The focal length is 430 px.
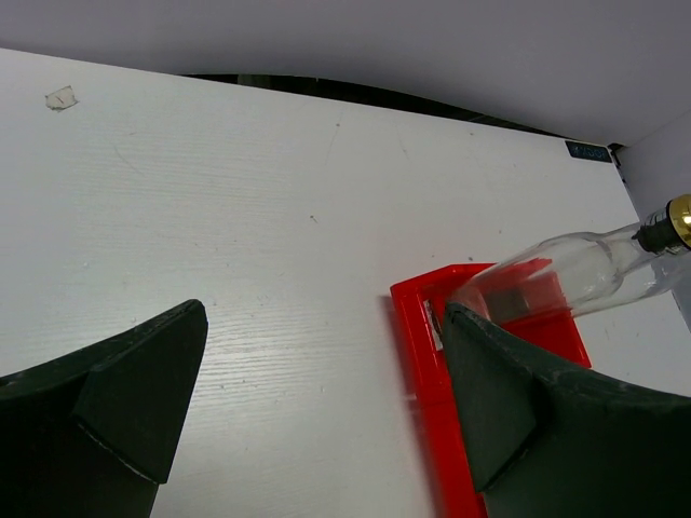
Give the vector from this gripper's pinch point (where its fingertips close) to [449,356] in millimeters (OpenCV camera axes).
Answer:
(42, 14, -11)

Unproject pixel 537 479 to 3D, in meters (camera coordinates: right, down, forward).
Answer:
(0.037, 0.040, 0.078)

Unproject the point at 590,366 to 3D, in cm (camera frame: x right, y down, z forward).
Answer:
(25.6, 10.5, 42.5)

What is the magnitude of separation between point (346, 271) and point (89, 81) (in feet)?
1.044

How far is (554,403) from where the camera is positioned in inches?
2.80

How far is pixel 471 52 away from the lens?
541 mm

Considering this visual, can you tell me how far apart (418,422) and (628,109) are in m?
0.621

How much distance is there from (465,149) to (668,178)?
1.345ft

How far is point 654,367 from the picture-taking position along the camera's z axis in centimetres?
58.0

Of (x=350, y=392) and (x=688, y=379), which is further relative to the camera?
(x=688, y=379)

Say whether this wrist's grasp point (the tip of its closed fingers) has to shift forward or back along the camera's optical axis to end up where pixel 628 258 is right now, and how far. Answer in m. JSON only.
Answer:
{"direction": "forward", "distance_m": 0.125}

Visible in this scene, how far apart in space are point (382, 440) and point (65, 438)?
0.361 meters

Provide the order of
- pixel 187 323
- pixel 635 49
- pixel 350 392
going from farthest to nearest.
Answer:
pixel 635 49 → pixel 350 392 → pixel 187 323

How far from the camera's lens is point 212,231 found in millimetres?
407

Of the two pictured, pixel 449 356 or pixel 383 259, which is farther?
pixel 383 259

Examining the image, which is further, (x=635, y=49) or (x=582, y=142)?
(x=582, y=142)

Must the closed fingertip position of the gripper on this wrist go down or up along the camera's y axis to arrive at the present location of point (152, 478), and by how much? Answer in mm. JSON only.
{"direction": "down", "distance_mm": 38}

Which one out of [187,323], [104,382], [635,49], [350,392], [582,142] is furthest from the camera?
[582,142]

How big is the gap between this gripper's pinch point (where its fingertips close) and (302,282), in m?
0.277

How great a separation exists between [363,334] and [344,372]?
0.045 meters

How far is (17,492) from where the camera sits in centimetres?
6.7

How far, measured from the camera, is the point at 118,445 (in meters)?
0.091

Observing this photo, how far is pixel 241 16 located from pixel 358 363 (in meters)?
0.380

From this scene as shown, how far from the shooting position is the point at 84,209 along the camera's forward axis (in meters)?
0.369

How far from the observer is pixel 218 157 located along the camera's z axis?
1.441ft

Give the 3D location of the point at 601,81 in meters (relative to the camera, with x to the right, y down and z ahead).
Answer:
(0.386, -0.265, 0.611)

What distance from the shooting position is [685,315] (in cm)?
66.9
